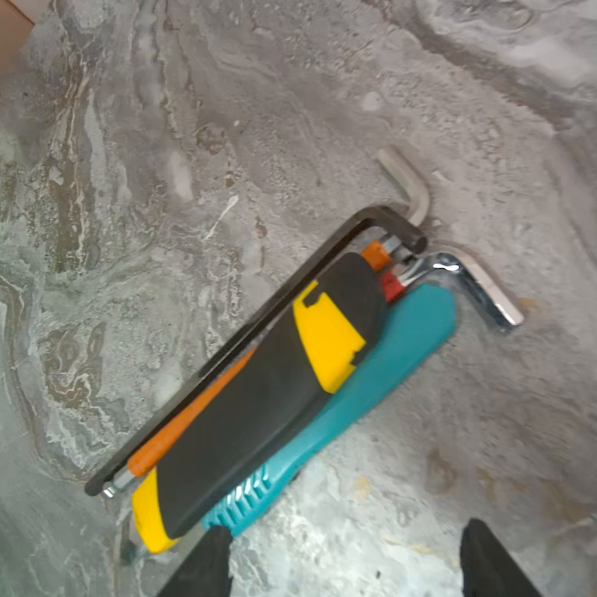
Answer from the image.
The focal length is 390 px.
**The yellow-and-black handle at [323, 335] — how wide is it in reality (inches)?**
That'd be about 1.4 inches.

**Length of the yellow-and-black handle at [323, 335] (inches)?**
Roughly 5.5 inches at its longest.

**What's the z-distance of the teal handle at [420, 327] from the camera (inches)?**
6.5 inches.

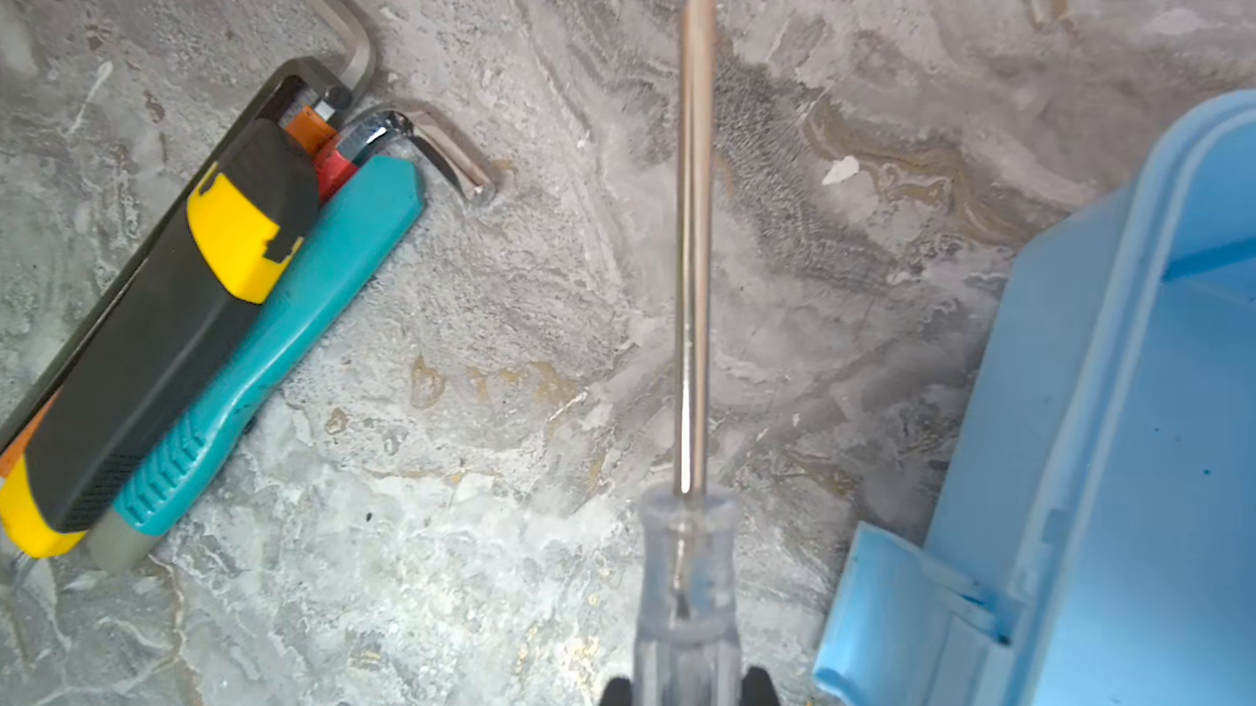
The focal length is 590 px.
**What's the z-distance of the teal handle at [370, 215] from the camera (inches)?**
7.7 inches.

